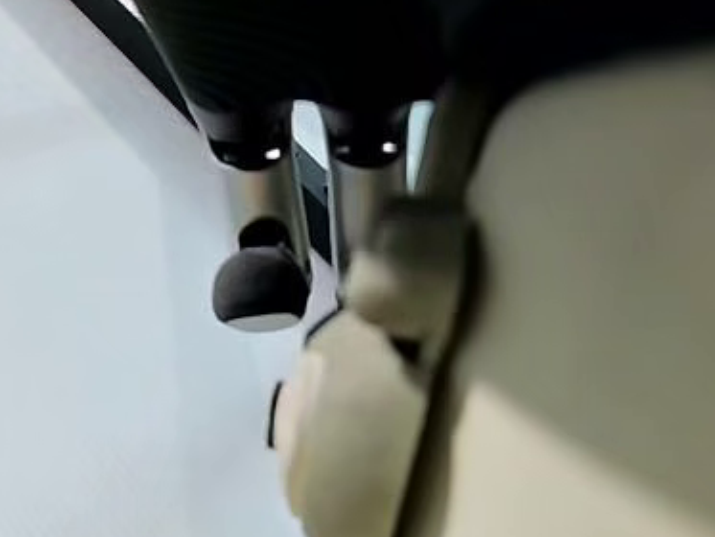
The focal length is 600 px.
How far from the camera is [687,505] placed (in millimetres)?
48

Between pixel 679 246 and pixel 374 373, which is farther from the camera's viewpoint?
pixel 374 373

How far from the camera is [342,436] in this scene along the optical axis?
0.070 m

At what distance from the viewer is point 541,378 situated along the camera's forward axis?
0.187 ft

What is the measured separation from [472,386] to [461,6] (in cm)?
4.0

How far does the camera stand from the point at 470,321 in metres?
0.066

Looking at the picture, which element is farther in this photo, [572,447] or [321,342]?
[321,342]

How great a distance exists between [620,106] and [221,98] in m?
0.068

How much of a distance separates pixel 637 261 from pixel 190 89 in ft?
0.250

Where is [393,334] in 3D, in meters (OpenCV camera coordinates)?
(0.004, 0.008, 0.072)

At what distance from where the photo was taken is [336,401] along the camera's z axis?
0.239ft

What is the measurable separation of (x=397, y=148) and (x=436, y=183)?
44 millimetres

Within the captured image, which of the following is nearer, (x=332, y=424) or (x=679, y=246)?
(x=679, y=246)

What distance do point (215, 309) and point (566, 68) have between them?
7.3 centimetres

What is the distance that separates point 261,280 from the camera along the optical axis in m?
0.113

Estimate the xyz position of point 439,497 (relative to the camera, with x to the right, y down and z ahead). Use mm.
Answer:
(9, 26, 64)

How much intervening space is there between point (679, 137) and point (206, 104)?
7.8 cm

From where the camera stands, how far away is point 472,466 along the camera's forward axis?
0.062 metres

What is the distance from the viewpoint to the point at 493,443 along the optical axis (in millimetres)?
60

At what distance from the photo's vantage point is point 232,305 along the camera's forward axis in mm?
110

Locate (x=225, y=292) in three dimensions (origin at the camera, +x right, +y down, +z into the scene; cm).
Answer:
(-2.3, 0.5, 11.3)
